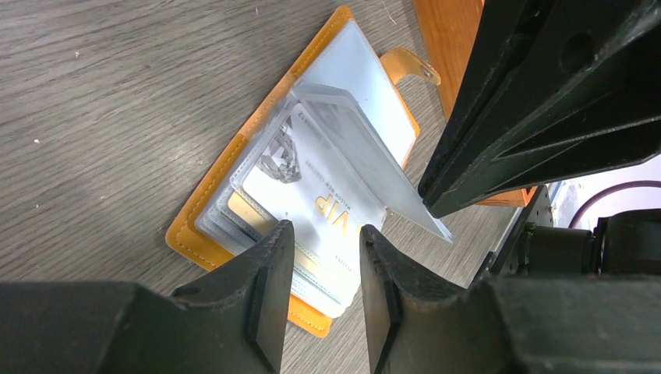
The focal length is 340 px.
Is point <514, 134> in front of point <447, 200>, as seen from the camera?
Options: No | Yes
Yes

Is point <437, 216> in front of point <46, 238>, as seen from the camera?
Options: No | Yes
No

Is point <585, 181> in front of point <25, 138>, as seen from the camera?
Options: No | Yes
No

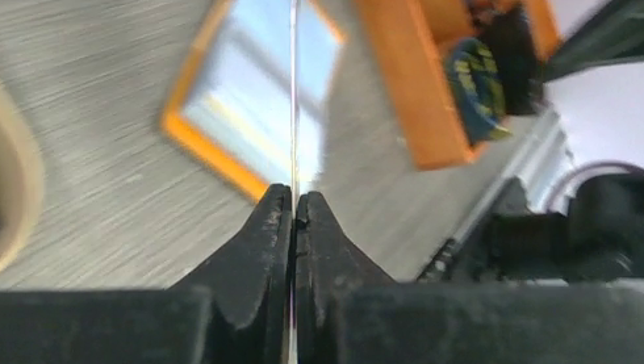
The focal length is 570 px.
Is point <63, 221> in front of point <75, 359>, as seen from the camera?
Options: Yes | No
No

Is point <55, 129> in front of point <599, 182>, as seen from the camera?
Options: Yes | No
Yes

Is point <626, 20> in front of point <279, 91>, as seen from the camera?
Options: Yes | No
Yes

